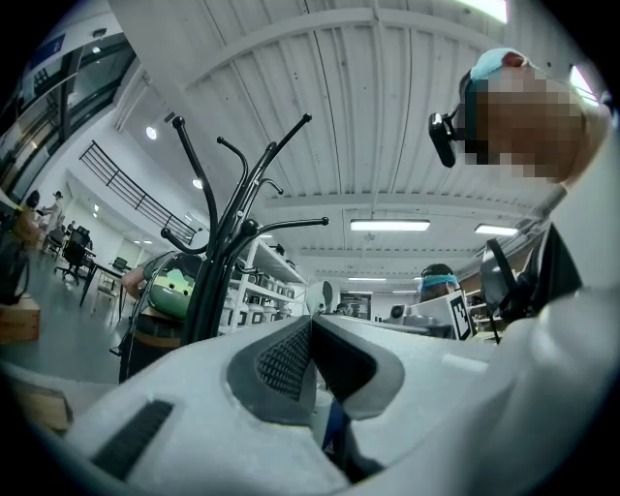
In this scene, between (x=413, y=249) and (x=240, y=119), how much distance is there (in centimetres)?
414.2

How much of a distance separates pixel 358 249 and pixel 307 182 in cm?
232.6

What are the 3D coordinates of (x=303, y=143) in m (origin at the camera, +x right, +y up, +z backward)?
(-0.078, 1.133, -1.440)

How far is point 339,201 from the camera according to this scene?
2050 mm

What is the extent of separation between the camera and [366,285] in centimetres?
437.9

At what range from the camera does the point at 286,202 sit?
2.241 metres

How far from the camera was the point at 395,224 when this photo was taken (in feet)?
6.151

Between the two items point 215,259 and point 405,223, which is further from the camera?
point 405,223

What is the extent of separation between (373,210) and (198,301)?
6.850ft

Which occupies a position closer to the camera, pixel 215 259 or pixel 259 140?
pixel 215 259

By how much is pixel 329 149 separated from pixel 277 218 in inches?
63.84

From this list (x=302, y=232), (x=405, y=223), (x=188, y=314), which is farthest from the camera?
(x=302, y=232)

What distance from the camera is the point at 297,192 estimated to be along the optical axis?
2149 millimetres

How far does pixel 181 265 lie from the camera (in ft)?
2.029

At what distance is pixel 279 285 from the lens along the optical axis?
2.193m

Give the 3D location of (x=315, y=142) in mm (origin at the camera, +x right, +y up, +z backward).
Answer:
(51, 1123, -1411)

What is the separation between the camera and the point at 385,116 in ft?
3.370
